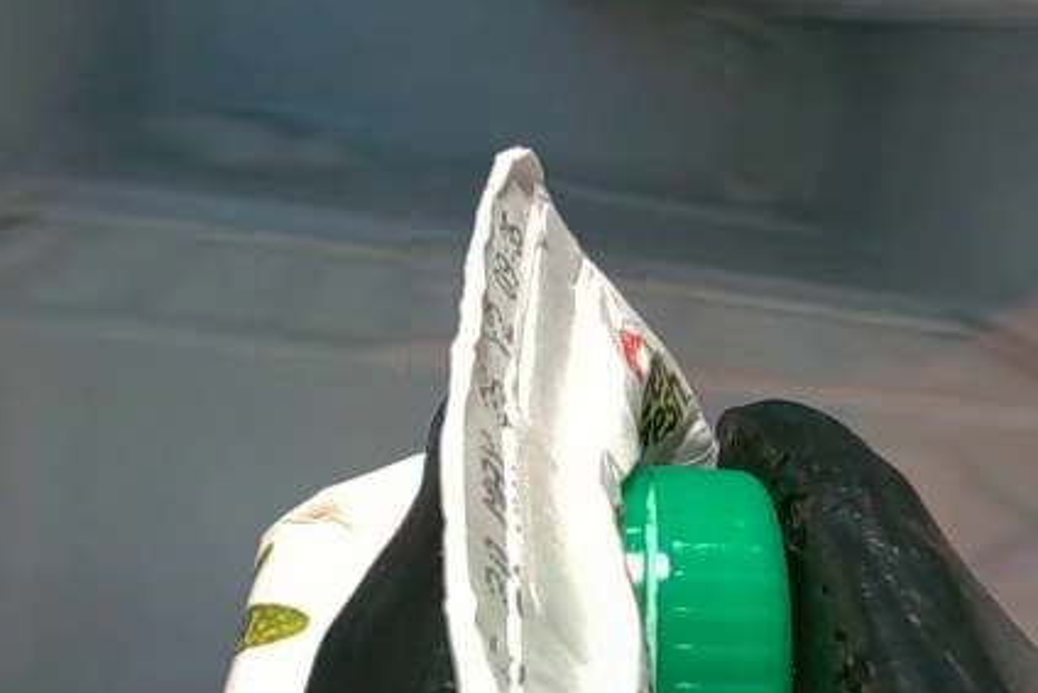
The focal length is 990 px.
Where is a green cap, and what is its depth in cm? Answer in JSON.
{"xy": [701, 532], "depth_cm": 7.2}
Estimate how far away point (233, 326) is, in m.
0.259
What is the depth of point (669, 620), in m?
0.068
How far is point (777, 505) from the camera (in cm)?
7.5
